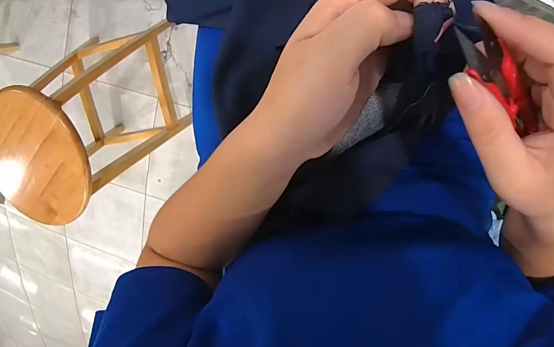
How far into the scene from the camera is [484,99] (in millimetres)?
139

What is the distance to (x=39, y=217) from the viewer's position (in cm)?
60.5

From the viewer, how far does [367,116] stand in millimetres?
259

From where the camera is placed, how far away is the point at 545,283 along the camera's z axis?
0.825 feet

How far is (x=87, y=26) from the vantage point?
997 millimetres

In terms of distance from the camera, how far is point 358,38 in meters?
0.137

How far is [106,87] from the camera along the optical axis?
109.1 cm

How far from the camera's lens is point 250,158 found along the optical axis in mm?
204
